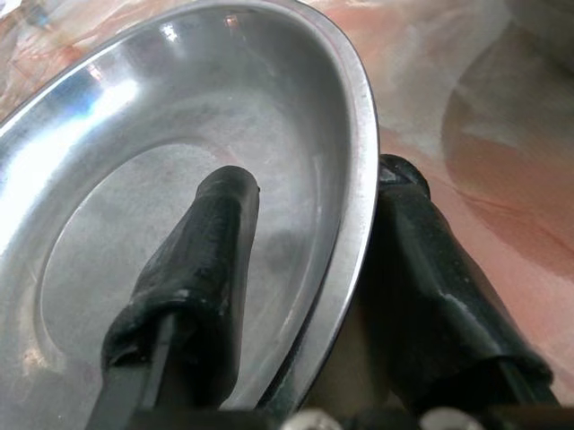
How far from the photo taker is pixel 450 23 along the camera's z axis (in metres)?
0.139

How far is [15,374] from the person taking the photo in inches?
4.99

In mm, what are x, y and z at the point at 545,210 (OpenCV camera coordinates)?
(66, 0, 91)

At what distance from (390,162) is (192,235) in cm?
5.0

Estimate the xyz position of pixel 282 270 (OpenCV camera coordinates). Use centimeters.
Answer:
(0.0, 1.8, 10.6)

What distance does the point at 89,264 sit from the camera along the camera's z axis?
14.8 centimetres

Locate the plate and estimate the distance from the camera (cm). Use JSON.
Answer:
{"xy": [135, 161], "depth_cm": 17.4}

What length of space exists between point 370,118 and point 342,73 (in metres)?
0.019

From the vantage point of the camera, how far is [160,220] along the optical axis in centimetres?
14.4

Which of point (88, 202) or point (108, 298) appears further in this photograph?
point (88, 202)

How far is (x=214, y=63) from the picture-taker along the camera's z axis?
0.158 meters

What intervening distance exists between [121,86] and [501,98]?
0.164 metres

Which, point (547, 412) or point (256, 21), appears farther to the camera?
point (256, 21)

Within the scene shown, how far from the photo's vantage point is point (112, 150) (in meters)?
0.181

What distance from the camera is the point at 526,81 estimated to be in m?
0.111

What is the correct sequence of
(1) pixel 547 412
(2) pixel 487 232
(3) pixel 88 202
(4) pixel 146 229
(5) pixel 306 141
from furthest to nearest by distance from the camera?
(3) pixel 88 202 → (4) pixel 146 229 → (5) pixel 306 141 → (2) pixel 487 232 → (1) pixel 547 412

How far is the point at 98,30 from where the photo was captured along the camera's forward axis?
0.284 meters

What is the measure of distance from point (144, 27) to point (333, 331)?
0.162 meters
